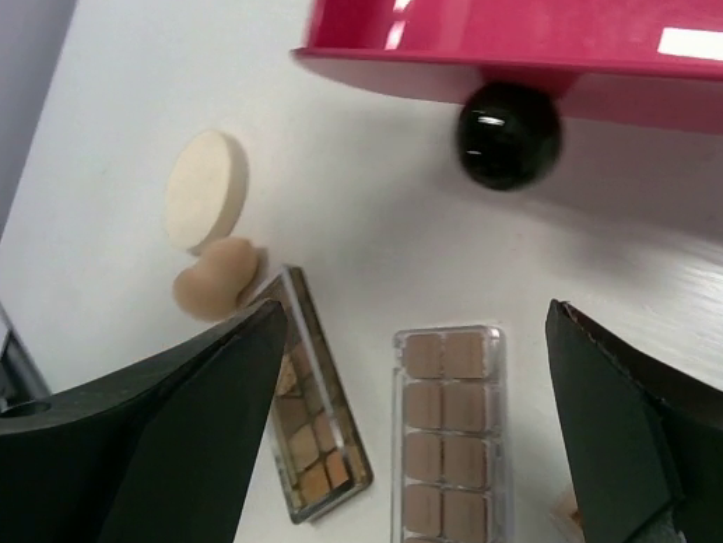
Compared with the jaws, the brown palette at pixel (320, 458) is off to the left.
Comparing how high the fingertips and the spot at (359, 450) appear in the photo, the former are higher.
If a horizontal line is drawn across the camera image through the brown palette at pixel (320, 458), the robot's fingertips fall above it.
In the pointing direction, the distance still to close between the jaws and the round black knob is 3.2 centimeters.
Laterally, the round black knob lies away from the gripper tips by 2.4 centimeters to the right.
